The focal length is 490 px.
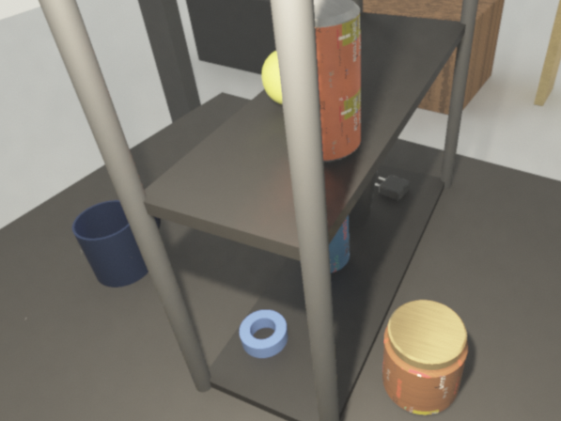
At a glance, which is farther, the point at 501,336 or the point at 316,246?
the point at 501,336

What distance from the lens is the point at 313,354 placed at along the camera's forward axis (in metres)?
0.403

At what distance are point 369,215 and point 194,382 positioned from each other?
0.358 m

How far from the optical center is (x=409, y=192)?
797 millimetres

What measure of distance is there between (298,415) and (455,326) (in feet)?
0.633

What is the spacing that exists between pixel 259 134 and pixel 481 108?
7.726ft

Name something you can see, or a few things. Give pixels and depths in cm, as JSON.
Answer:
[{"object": "mug", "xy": [112, 251], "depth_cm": 67.9}, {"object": "jar", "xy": [424, 356], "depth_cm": 46.3}]

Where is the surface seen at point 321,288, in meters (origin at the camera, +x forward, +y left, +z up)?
(0.346, -0.030, -0.056)

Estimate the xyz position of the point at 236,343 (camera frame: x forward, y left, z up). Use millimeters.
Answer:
(606, 54, -164)

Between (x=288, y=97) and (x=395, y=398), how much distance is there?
0.396m

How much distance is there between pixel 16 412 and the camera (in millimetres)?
586

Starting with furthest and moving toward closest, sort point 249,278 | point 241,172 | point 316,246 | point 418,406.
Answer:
point 249,278 → point 418,406 → point 241,172 → point 316,246

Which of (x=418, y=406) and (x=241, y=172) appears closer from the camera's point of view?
(x=241, y=172)

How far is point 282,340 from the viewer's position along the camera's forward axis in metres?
0.583

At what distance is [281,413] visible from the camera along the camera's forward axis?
52.9 cm

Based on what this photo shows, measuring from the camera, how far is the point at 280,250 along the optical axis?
354 millimetres

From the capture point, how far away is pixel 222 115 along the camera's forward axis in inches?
43.25

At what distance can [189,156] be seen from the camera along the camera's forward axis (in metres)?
0.449
